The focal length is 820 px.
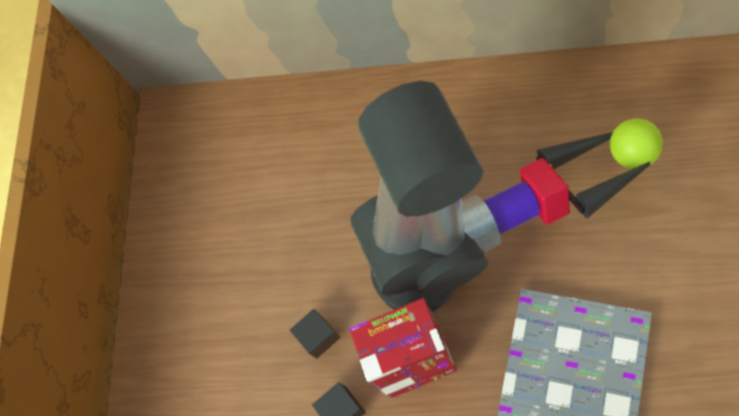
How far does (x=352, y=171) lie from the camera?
1218 millimetres

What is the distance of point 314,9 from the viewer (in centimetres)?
112.9

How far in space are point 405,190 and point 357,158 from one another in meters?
0.471

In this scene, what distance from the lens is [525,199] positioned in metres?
1.015

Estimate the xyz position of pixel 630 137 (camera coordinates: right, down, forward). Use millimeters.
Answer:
(332, -89, 1027)

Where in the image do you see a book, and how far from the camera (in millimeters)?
[570,395], 1031 millimeters

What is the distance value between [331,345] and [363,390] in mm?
77

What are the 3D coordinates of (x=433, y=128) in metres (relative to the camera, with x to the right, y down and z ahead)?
(0.059, -0.074, 0.765)

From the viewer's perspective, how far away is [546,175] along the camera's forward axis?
1023mm

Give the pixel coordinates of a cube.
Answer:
(338, 408)

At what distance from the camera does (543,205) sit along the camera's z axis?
3.327 feet

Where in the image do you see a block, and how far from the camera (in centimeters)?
(314, 334), 110.0 centimeters

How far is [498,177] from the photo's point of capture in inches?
46.08

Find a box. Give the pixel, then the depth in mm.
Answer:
(402, 349), 944 mm

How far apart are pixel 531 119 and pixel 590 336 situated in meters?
0.331

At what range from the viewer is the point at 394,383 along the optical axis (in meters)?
1.008

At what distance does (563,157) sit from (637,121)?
0.342 feet

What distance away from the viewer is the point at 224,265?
1.206 m
